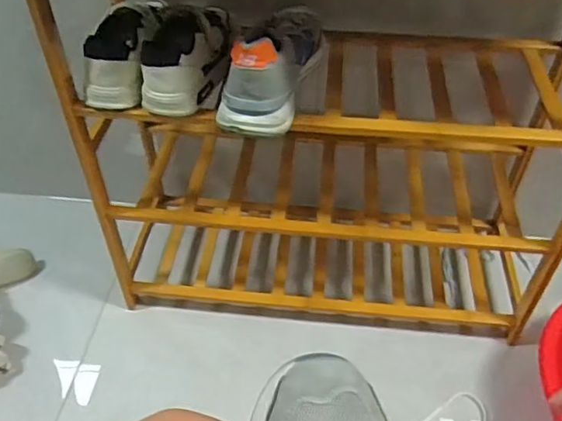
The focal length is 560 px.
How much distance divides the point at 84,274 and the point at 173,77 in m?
0.575

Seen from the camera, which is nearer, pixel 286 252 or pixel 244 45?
pixel 244 45

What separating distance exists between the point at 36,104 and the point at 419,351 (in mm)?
875

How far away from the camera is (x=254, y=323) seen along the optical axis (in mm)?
932

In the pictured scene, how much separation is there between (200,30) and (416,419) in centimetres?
68.7

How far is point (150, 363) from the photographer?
935mm

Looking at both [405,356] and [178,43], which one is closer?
[178,43]

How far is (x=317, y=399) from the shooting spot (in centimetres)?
35.3

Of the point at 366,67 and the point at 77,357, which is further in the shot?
the point at 77,357

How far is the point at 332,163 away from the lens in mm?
937

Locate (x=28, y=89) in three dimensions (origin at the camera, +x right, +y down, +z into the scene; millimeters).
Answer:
(-503, -241, 1097)

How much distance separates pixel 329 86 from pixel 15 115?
71.7 cm

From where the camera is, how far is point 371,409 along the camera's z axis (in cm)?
36.3

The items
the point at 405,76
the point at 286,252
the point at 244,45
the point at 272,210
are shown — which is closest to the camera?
the point at 244,45

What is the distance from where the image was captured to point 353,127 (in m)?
0.701

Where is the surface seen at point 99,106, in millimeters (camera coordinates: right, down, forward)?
(-231, -133, 704)

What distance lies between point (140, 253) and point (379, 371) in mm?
484

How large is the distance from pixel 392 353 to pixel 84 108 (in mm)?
622

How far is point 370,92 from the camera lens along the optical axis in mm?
747

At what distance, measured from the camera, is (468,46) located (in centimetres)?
84.4

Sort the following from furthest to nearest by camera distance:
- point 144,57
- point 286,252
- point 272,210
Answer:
point 286,252
point 272,210
point 144,57

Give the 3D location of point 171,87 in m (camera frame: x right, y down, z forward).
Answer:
(-0.129, -0.146, 0.652)

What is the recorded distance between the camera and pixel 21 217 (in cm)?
122.3
